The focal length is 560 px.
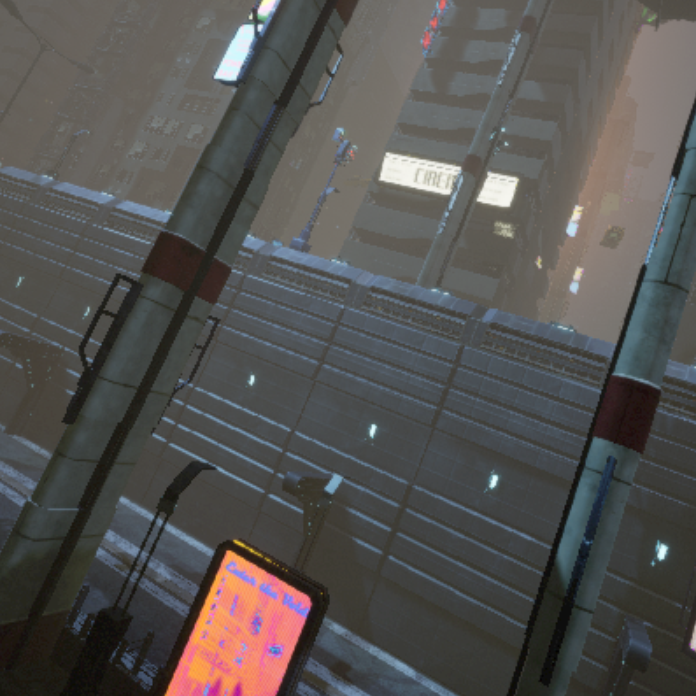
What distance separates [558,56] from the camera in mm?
37260

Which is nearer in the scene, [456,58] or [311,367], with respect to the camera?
[311,367]

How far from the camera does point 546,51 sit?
37762 mm

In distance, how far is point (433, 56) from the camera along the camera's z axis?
41.6m

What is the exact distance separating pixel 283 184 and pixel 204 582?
165 feet

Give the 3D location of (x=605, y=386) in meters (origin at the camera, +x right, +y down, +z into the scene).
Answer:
(4.81, 0.70, 10.02)

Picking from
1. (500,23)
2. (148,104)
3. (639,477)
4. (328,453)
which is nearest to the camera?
(639,477)

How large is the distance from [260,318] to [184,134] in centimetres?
3415

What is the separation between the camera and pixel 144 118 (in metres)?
57.0

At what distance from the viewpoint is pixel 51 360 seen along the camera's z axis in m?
32.0

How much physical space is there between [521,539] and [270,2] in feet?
64.4

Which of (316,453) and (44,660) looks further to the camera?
(316,453)

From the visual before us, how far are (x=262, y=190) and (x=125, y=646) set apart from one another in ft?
37.6

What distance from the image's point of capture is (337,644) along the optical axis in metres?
21.2

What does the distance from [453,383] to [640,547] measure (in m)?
8.96

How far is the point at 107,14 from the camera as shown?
74465mm

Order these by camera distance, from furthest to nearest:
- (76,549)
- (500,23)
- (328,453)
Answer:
(500,23)
(328,453)
(76,549)

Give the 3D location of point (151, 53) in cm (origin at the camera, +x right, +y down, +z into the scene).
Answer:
(-2013, -3080, 5860)

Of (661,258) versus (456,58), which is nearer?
(661,258)

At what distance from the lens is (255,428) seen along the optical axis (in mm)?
26460

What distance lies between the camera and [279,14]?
14.2 metres

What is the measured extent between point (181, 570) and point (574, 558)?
17.6 metres

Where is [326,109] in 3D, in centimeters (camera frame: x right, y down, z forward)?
(-206, -2572, 5887)
